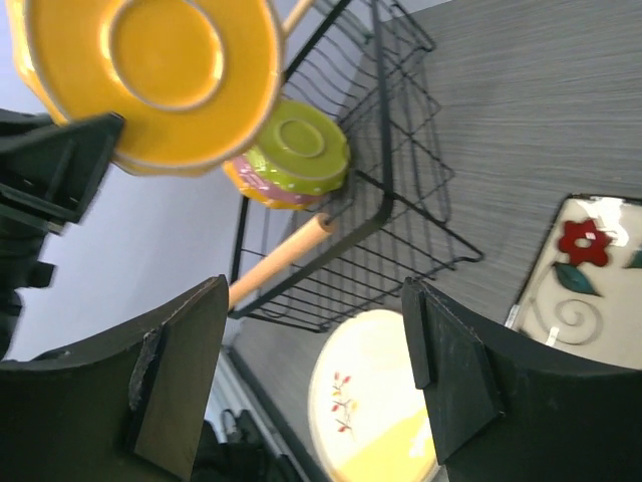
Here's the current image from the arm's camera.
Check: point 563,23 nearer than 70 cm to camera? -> yes
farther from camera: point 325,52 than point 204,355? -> yes
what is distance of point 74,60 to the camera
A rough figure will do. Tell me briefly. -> About 26 cm from the camera.
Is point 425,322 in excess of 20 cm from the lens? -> no
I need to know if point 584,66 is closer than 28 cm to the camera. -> no
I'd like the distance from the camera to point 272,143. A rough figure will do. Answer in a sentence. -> The camera is 60 cm from point 272,143.
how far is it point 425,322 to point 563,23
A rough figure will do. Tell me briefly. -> ~48 cm
